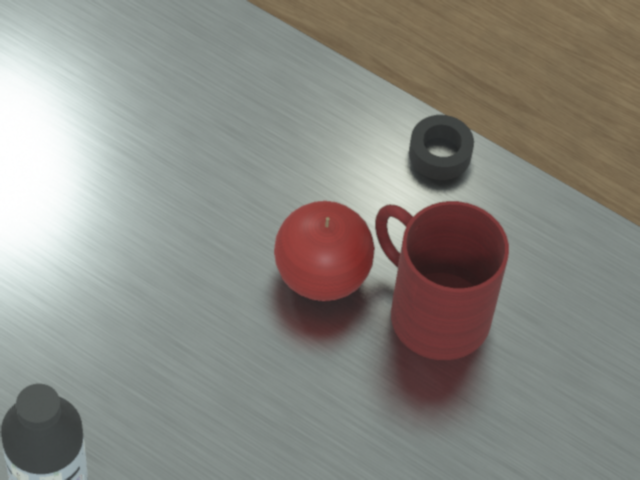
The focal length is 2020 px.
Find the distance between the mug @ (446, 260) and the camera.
about 1.59 m

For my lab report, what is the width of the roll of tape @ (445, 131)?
about 0.05 m

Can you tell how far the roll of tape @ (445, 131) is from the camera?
about 1.67 m

